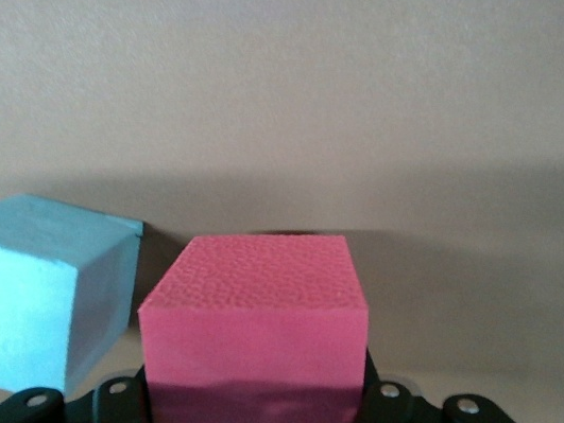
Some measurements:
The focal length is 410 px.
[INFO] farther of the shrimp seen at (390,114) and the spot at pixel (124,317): not in this picture
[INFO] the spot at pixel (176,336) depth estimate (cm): 11.1
